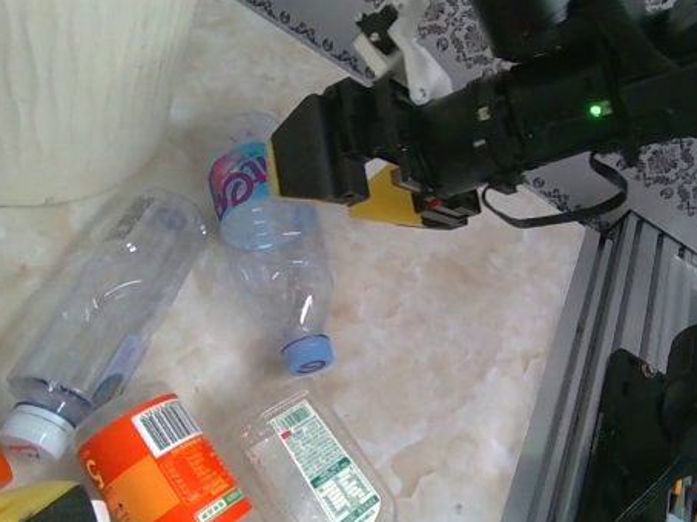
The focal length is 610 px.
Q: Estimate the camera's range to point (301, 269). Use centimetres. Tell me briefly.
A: The z-distance from the camera to point (301, 269) is 41.2 cm.
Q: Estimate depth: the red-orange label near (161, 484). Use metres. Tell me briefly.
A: The red-orange label near (161, 484) has a depth from the camera of 0.294 m.
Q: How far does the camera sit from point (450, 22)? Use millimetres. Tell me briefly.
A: In this image, the depth of point (450, 22) is roughly 646 mm.
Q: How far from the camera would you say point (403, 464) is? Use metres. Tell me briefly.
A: From the viewpoint of this photo, point (403, 464) is 0.406 m away.
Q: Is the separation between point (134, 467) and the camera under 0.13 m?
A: nope
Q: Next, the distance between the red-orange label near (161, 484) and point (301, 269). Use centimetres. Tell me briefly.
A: The red-orange label near (161, 484) and point (301, 269) sit about 16.8 cm from each other.
